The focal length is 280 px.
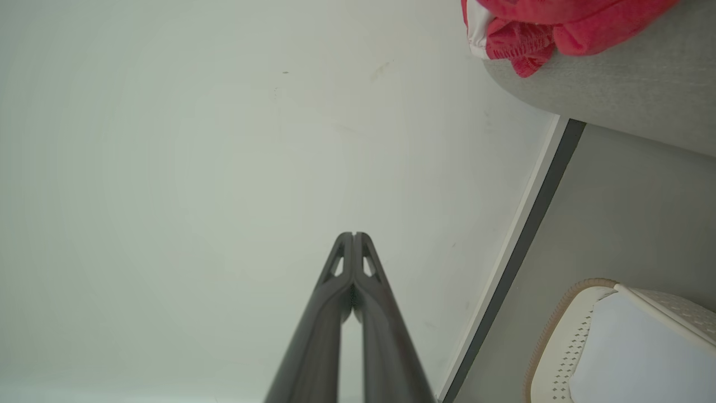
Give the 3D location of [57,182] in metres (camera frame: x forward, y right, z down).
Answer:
(0.534, -0.617, -0.088)

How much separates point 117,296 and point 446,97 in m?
0.908

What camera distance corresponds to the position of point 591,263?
1.694 feet

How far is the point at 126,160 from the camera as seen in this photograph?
0.529 m

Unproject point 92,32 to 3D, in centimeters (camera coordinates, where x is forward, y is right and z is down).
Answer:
(42.3, -43.8, -31.9)

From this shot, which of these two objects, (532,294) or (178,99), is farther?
(532,294)

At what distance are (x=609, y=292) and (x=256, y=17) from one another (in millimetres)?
664

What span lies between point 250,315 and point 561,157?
0.840 m

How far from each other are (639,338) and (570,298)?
9.3cm

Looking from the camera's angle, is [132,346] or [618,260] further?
[132,346]

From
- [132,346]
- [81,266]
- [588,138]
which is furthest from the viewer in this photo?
[132,346]

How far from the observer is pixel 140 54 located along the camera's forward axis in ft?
1.462

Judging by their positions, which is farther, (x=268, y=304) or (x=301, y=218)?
(x=268, y=304)

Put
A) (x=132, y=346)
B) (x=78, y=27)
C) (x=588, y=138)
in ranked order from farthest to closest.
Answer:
(x=132, y=346) > (x=588, y=138) > (x=78, y=27)

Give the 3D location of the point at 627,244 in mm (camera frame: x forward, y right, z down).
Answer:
(452, 471, 34)

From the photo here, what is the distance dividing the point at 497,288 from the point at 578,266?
20.8cm

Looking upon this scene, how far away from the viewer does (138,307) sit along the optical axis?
70.7cm

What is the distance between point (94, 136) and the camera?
19.77 inches

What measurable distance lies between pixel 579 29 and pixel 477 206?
0.503 metres

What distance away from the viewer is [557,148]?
54.9 centimetres

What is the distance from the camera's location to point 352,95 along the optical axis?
1.630 feet

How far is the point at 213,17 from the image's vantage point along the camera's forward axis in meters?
0.430

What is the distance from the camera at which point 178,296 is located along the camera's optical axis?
0.698 m
